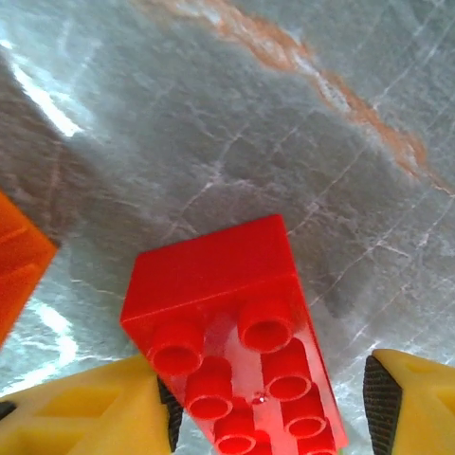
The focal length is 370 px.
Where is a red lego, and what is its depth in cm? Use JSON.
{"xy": [214, 313], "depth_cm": 6.3}
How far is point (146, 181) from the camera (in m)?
0.069
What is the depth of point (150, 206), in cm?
7.2
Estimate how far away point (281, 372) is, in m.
0.066
